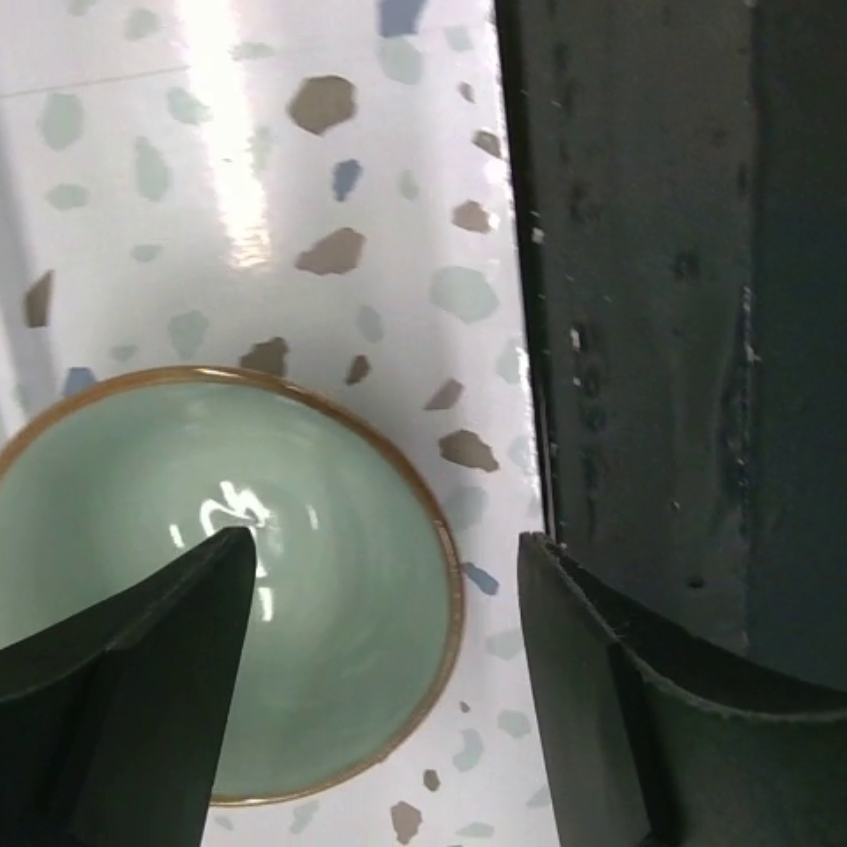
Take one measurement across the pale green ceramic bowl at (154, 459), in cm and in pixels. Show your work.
Actual size: about 11.6 cm
Edges: (16, 438), (433, 702)
Size in pixels = sqrt((433 - 16)^2 + (702 - 438)^2) = 494 px
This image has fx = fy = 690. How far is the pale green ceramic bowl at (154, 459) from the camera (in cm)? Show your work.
Distance from the camera = focal length * actual size / size in pixels = 690 * 11.6 / 494 = 16.2 cm
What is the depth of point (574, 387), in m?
0.213
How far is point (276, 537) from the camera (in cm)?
19.2
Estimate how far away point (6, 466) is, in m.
0.152
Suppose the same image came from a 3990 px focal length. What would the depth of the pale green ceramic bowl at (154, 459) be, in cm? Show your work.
Distance from the camera = focal length * actual size / size in pixels = 3990 * 11.6 / 494 = 93.7 cm
